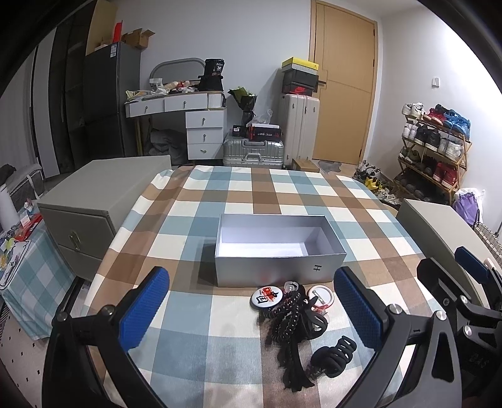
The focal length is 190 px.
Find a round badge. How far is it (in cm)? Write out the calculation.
Position in the image: (266, 297)
Edge pixels: (249, 302), (283, 293)
Size in the image = sqrt((283 - 249)^2 + (302 - 293)^2) = 35 px
Real size ≈ 4.6 cm
Depth = focal length * real size / size in the image = 190 * 4.6 / 35 = 25.0 cm
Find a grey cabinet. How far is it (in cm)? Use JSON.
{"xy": [94, 195], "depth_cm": 37.0}
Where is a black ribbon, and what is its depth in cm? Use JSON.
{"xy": [292, 367], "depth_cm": 16.6}
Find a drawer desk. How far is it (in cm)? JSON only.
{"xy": [188, 122], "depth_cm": 148.0}
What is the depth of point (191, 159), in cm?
168.7
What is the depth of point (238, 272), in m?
0.245
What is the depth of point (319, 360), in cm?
15.8
